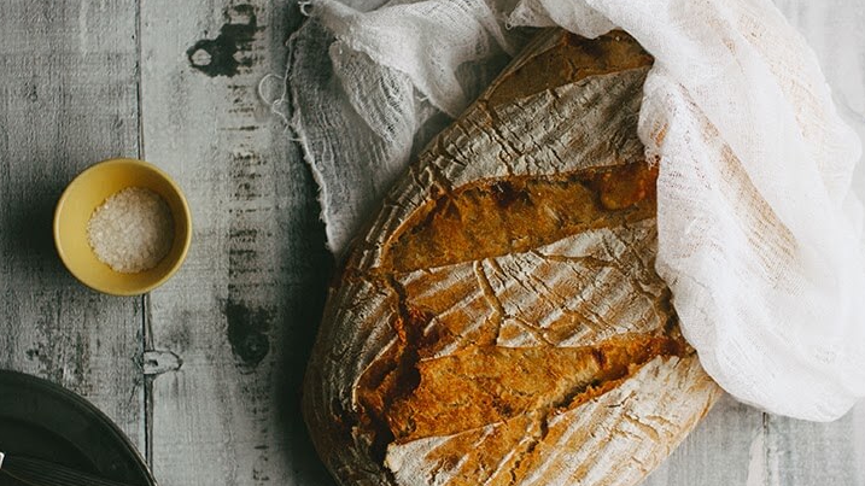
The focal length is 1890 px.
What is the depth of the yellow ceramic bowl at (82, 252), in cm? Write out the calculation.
Edges: (52, 227), (192, 227)
True size ~ 7.0 cm
Apparent size = 192 - 52 = 140 px
Distance = focal length * true size / apparent size = 1890 * 7.0 / 140 = 94.5 cm
